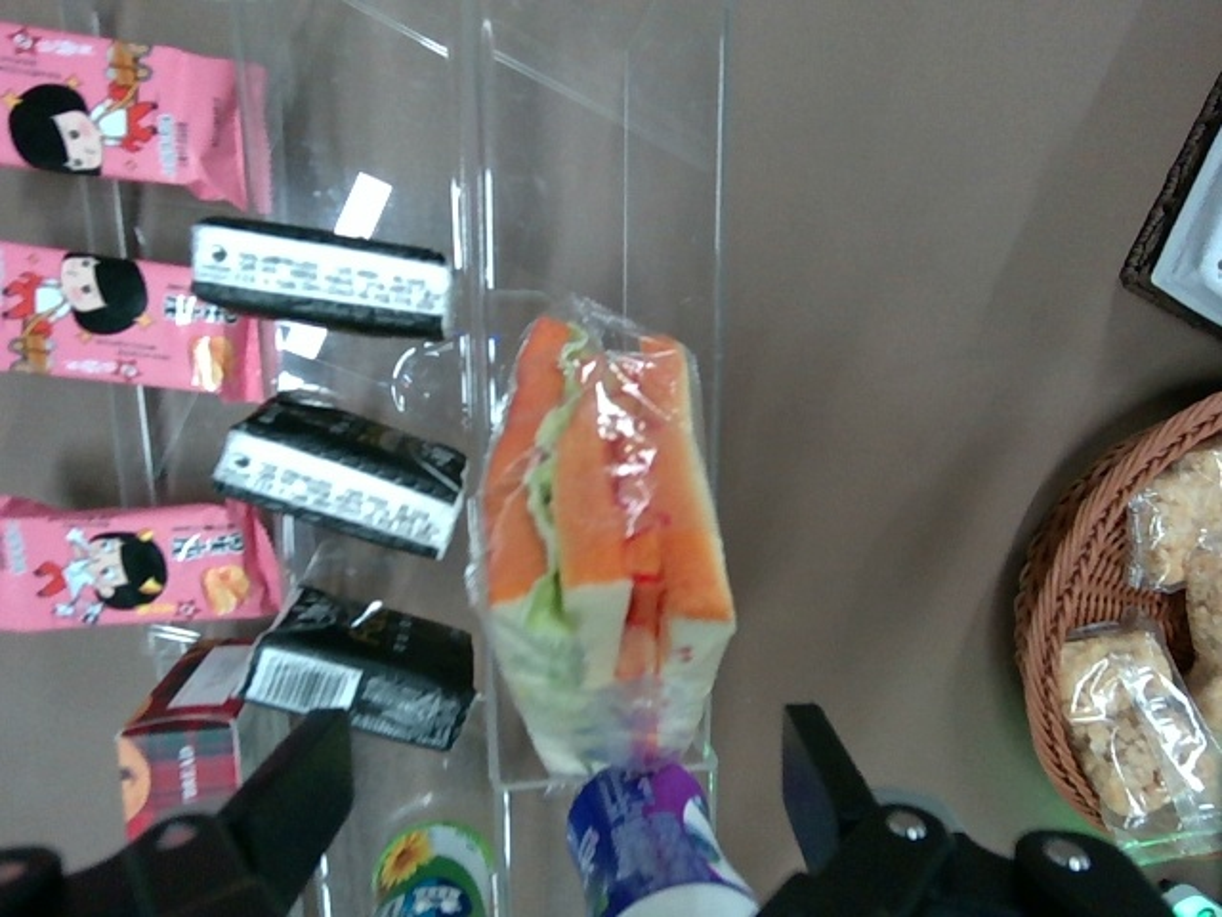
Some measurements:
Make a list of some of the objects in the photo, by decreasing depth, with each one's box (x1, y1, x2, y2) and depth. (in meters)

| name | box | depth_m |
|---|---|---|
| dark woven tray | [1121, 75, 1222, 336] | 0.407 |
| brown wicker basket | [1014, 394, 1222, 825] | 0.384 |
| clear acrylic organizer | [0, 0, 731, 917] | 0.356 |
| pink snack package | [0, 497, 281, 630] | 0.304 |
| pink snack package | [0, 243, 265, 403] | 0.275 |
| red box | [116, 640, 290, 839] | 0.270 |
| pink snack package | [0, 21, 267, 210] | 0.264 |
| black snack package | [242, 586, 475, 751] | 0.246 |
| black snack package | [212, 395, 466, 558] | 0.233 |
| black snack package | [191, 218, 453, 340] | 0.215 |
| purple bottle | [567, 764, 758, 917] | 0.214 |
| wrapped sandwich | [475, 315, 735, 774] | 0.132 |

